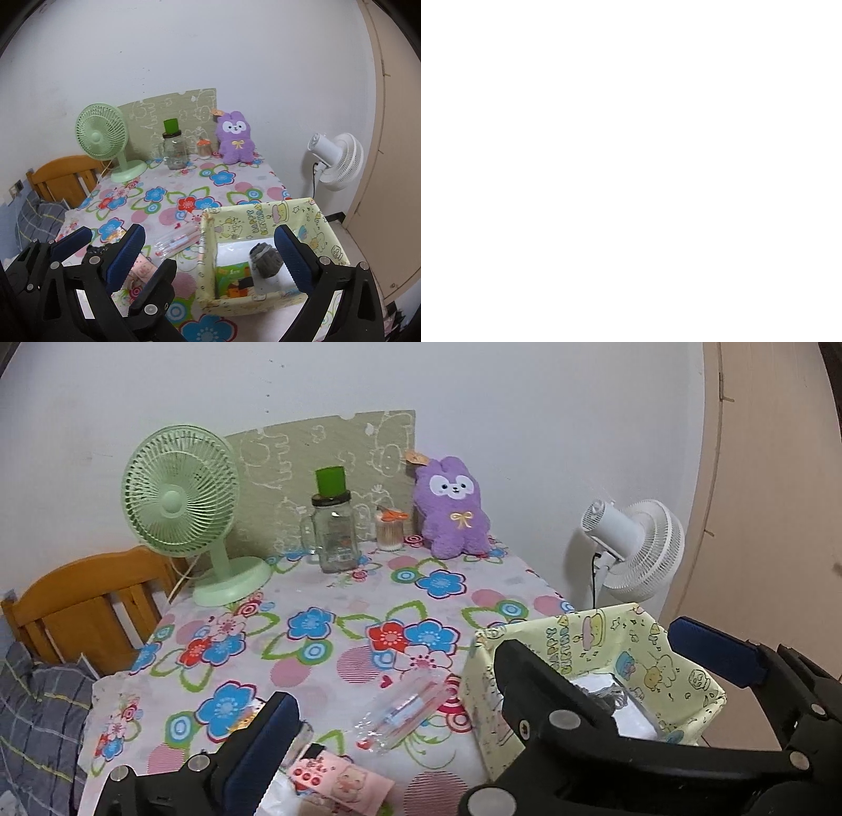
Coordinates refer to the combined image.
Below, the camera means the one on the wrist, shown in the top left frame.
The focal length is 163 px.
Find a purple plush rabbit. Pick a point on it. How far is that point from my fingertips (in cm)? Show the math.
Where the fingertips would meet: at (210, 224), depth ≈ 12.9 cm
Purple plush rabbit: at (236, 138), depth ≈ 57.5 cm
Ahead = object depth - fingertip depth = 57.5 - 12.9 = 44.6 cm
Right of the fingertips ≈ 9.9 cm
Down from the fingertips ≈ -19.2 cm
Total distance = sqrt(ahead^2 + right^2 + down^2) = sqrt(44.6^2 + 9.9^2 + (-19.2)^2) = 49.6 cm
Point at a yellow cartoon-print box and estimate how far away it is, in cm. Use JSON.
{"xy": [266, 215], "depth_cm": 25.8}
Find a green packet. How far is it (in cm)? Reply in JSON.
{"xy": [231, 281], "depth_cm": 20.4}
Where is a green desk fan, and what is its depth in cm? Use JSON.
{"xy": [101, 132], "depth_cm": 42.7}
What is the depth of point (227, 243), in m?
0.29
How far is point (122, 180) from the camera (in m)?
0.58
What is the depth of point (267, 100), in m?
0.62
